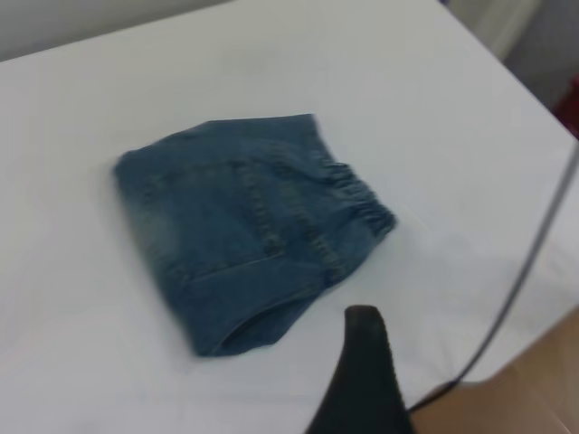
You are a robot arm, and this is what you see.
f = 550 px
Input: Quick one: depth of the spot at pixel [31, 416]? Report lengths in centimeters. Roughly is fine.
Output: 48cm
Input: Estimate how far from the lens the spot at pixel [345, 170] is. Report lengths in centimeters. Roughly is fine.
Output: 67cm
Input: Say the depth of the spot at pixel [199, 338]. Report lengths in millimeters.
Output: 528mm
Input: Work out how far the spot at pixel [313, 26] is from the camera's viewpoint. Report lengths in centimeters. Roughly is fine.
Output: 82cm
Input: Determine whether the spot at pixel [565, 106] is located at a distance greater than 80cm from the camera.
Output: yep
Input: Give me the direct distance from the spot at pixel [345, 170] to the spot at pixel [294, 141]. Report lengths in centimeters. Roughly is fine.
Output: 7cm
